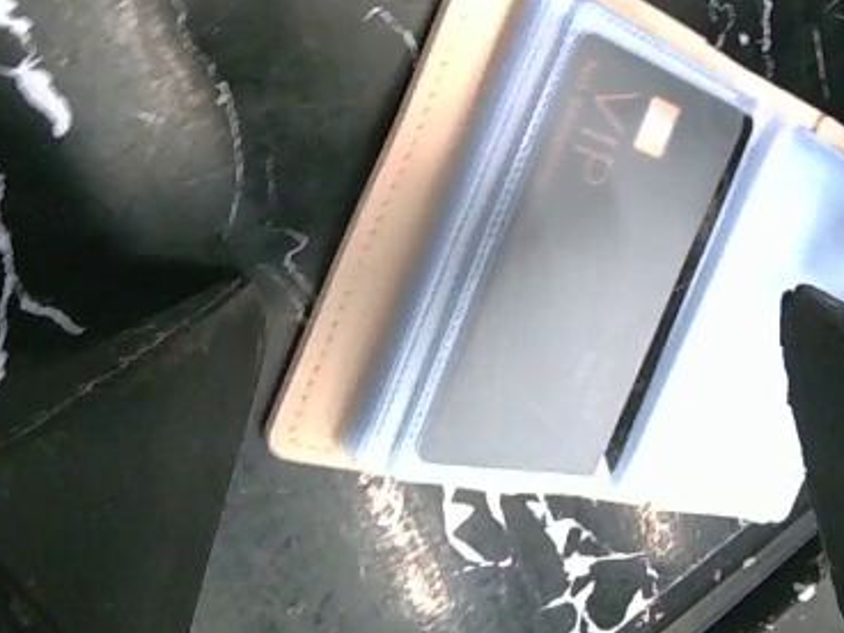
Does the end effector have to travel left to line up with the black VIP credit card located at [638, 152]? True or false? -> False
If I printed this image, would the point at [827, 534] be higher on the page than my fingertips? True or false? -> False.
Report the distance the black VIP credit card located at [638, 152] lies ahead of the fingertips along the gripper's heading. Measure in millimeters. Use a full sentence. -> The along-axis distance from the fingertips to the black VIP credit card located at [638, 152] works out to 37 millimeters.
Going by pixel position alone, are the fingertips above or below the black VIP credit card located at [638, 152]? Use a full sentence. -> In the shot, the fingertips are below the black VIP credit card located at [638, 152].
